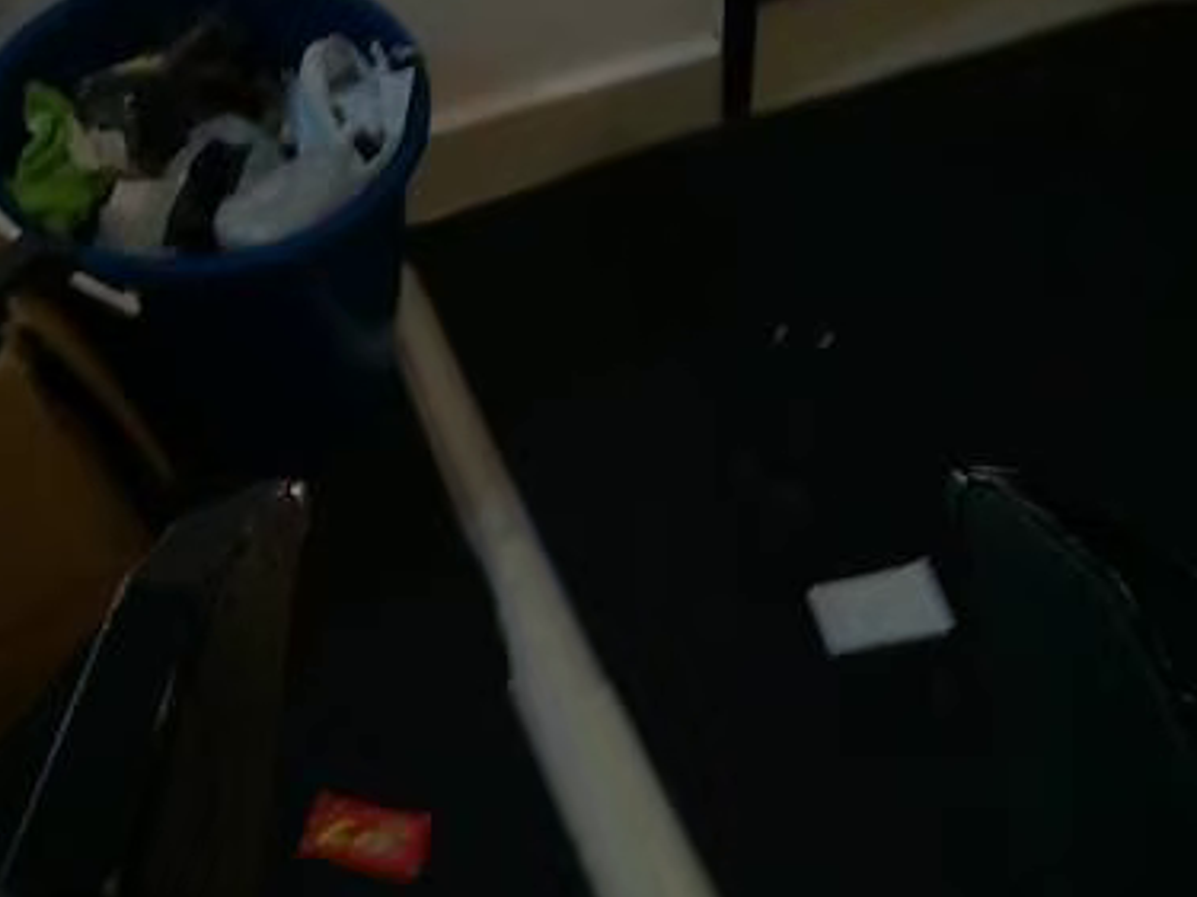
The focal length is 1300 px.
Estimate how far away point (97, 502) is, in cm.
82.3
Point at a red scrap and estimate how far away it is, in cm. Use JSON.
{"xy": [362, 837], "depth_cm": 86.8}
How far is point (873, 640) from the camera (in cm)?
93.2
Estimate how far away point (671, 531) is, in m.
1.00
